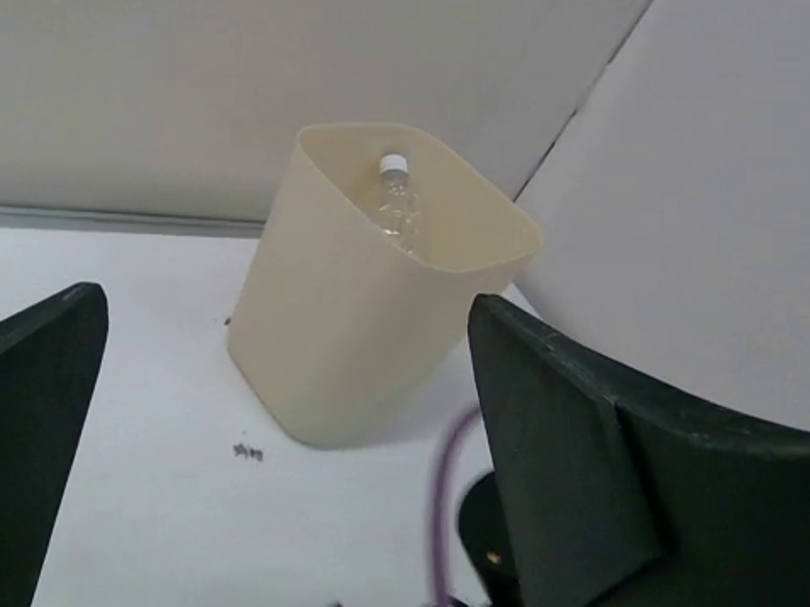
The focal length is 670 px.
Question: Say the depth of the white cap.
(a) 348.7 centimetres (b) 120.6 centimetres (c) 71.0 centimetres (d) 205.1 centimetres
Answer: (c) 71.0 centimetres

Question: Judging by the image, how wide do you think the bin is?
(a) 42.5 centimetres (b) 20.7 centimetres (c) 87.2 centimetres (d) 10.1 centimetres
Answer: (b) 20.7 centimetres

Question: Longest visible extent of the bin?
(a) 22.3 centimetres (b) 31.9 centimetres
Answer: (b) 31.9 centimetres

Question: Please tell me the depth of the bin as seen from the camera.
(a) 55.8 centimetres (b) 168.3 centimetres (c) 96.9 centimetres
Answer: (a) 55.8 centimetres

